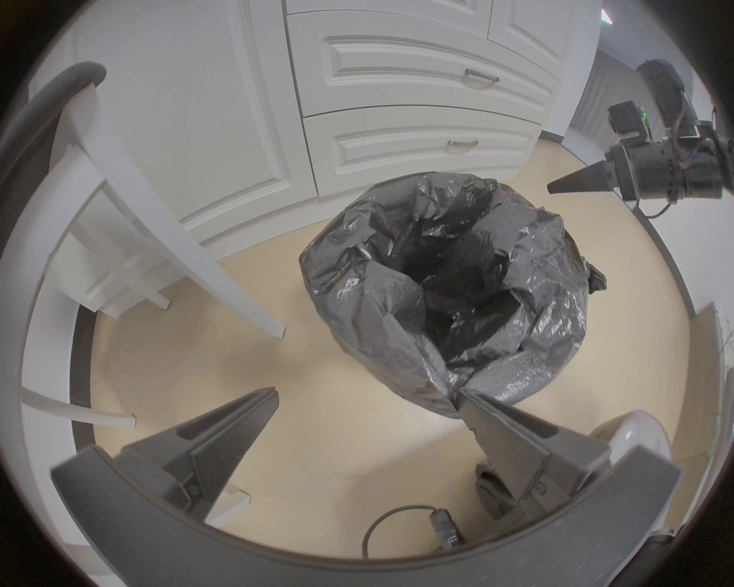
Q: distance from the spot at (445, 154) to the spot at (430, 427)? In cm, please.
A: Around 62.3 cm
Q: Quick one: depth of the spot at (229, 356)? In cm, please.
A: Around 33.9 cm
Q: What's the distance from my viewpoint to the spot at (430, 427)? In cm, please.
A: Around 28.4 cm
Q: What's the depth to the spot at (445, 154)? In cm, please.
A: Around 44.0 cm
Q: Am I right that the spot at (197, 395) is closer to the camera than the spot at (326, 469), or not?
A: Nope
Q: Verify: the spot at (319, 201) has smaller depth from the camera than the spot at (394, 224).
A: Nope
